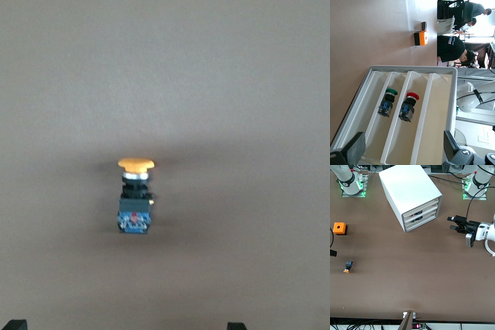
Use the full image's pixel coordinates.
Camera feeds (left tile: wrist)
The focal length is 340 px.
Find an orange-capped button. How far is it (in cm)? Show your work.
Location: (135, 193)
Edges: (135, 233), (136, 158)
Size in pixels = √((136 − 135)² + (233 − 158)²) = 75 px
True size ≈ 8.2 cm
Distance from the camera = focal length × true size ÷ size in pixels = 340 × 8.2 ÷ 75 = 37.2 cm
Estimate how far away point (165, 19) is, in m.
0.352
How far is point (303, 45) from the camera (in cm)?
35.8
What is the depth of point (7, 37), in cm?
35.5
